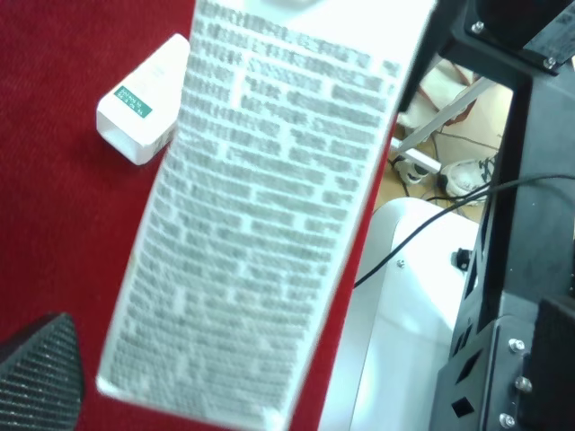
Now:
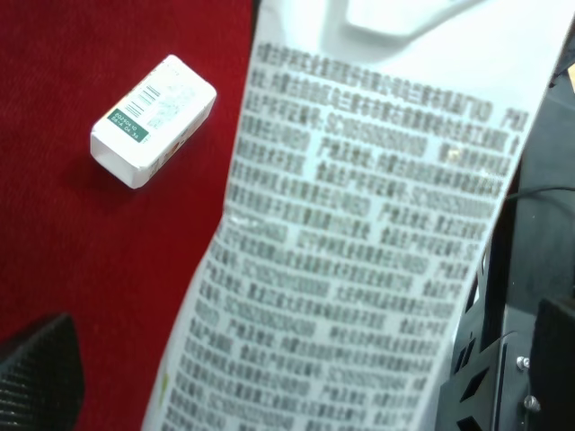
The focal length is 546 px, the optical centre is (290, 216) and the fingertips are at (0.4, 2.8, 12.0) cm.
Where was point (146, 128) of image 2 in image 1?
[150, 105]
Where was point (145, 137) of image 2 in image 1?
[149, 114]
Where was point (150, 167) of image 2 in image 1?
[154, 144]
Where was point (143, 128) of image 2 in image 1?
[147, 105]
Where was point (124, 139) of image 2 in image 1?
[128, 115]
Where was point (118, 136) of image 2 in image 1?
[122, 111]
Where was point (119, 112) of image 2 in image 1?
[125, 89]
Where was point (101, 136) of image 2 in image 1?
[105, 112]
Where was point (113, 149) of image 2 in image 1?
[118, 125]
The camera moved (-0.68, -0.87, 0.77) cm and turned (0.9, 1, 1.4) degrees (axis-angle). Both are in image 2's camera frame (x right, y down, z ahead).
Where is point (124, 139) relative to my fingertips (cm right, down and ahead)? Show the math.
Match in image 1: (128, 115)
Lens distortion: small
With the camera's turn undone = (128, 115) rotated by (-0.9, -1, -1.4) degrees = (116, 127)
Parallax in y = 127 - 139 = -12 px
Pixels from centre = 127 - 216 = -89 px
Depth = (focal length * move down - pixels from centre * move ahead) / parallax = (546 * (-0.87) - (-89) * 0.77) / (-12) = (-475.02 - (-68.53)) / (-12) = -406.49 / (-12) = 33.9 cm
Right of the camera = (x - centre x) * depth / focal length = (124 - 290) * 33.9 / 546 = -10.3 cm
Down from the camera = (y - centre y) * depth / focal length = (139 - 216) * 33.9 / 546 = -4.8 cm
From the fingertips = (right, down, depth) - fingertips = (-10.3, -4.8, 33.9) - (0.4, 2.8, 12.0) = (-10.7, -7.6, 21.9) cm
Is that point where the fingertips would close? no
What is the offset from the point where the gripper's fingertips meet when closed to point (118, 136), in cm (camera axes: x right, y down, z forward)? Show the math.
Match in image 1: (122, 111)
Lens distortion: small
With the camera's turn undone = (122, 111) rotated by (-0.9, -1, -1.4) degrees = (110, 124)
Parallax in y = 124 - 136 = -12 px
Pixels from centre = 124 - 216 = -92 px
Depth = (focal length * move down - pixels from centre * move ahead) / parallax = (546 * (-0.87) - (-92) * 0.77) / (-12) = (-475.02 - (-70.84)) / (-12) = -404.18 / (-12) = 33.7 cm
Right of the camera = (x - centre x) * depth / focal length = (118 - 290) * 33.7 / 546 = -10.6 cm
Down from the camera = (y - centre y) * depth / focal length = (136 - 216) * 33.7 / 546 = -4.9 cm
From the fingertips = (right, down, depth) - fingertips = (-10.6, -4.9, 33.7) - (0.4, 2.8, 12.0) = (-11.0, -7.7, 21.7) cm
Is that point where the fingertips would close? no
